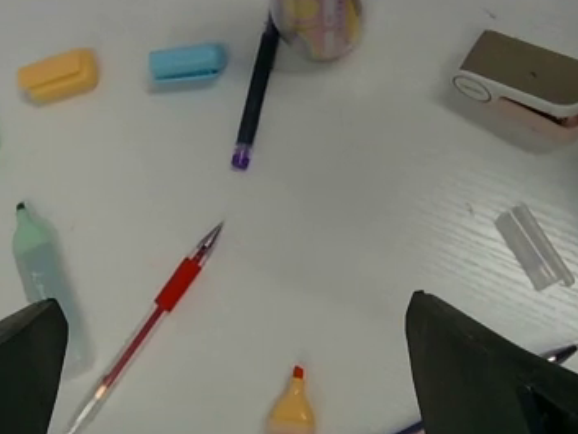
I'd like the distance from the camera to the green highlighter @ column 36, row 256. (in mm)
350 millimetres
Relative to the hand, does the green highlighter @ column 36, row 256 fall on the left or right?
Left
